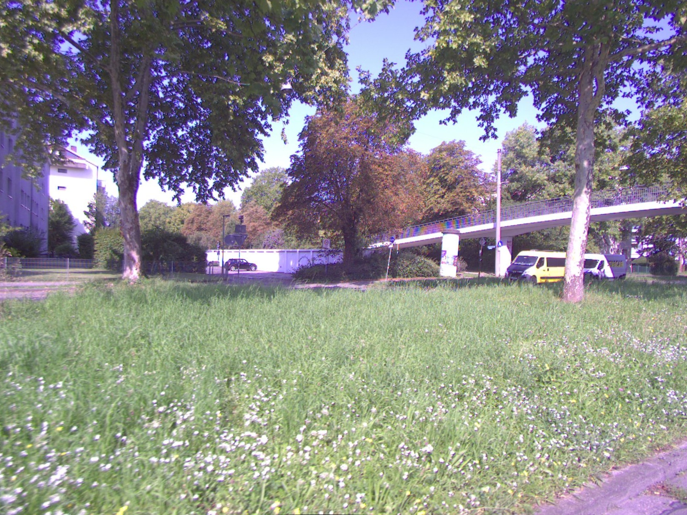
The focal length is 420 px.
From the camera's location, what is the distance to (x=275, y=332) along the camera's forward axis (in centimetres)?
543

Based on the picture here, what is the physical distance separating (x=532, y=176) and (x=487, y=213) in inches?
252

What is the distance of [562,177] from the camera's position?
48.9m

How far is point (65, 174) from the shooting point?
2667 inches

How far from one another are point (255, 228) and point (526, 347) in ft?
242

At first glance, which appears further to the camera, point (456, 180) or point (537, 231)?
point (456, 180)

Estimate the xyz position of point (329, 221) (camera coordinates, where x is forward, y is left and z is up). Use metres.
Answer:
(29.72, 1.06, 2.41)

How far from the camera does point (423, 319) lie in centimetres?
621

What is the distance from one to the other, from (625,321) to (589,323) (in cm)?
104

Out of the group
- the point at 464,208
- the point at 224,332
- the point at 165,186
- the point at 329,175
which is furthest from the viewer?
the point at 464,208

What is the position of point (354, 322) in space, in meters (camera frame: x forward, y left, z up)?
(5.84, -0.14, -0.87)

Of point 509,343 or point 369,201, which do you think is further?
point 369,201

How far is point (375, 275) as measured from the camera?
31629 mm

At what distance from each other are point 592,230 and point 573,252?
47.0m

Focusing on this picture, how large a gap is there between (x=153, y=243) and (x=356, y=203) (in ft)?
44.8

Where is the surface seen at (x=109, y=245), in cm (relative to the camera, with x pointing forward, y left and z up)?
(3004, 1705, 85)

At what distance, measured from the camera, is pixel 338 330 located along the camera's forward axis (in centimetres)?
485

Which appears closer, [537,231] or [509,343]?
[509,343]

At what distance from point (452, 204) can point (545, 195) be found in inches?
407

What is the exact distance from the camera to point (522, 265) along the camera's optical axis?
100 feet

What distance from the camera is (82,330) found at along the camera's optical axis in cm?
446

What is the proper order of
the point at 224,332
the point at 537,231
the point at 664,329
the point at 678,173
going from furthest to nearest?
the point at 537,231 > the point at 678,173 > the point at 664,329 > the point at 224,332

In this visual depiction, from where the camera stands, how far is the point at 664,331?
630cm
